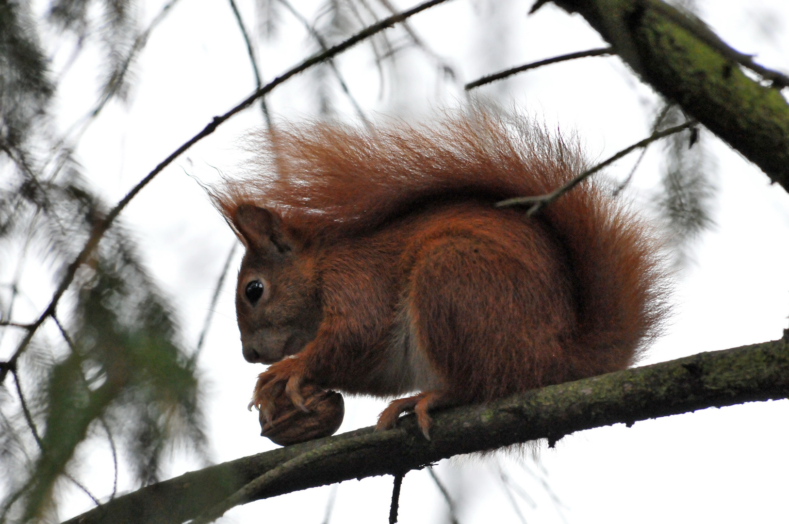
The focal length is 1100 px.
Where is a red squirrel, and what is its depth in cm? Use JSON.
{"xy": [433, 266], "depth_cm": 48.3}
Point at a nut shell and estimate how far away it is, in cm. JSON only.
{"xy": [302, 420], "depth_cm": 50.1}
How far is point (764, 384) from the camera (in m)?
0.396
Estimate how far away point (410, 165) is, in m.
0.520
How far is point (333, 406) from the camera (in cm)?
50.7
